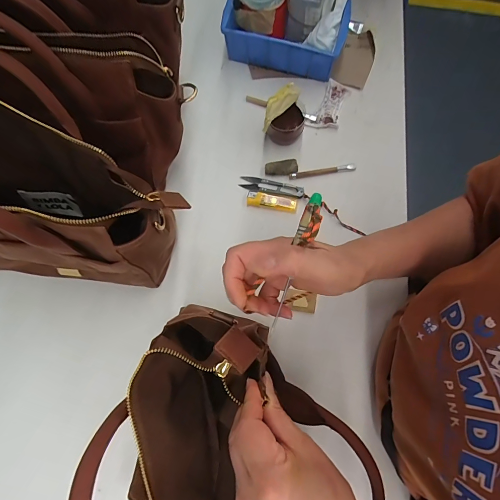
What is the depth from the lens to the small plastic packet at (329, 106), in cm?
54.0
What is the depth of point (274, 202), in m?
0.488
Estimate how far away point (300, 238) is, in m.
0.222
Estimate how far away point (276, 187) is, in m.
0.496
